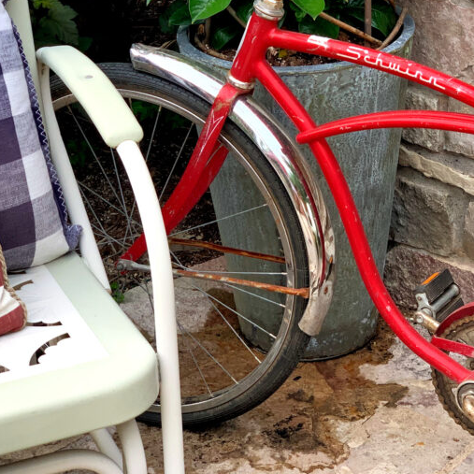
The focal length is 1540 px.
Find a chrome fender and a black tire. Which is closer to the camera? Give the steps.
Chrome fender: at (277, 159), depth ~ 255.2 cm
Black tire: at (207, 310), depth ~ 318.8 cm
Comparison: 255.2 < 318.8
Answer: chrome fender
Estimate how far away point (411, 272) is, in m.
3.143
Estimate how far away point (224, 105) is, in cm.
257.3
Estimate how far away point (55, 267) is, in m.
2.439
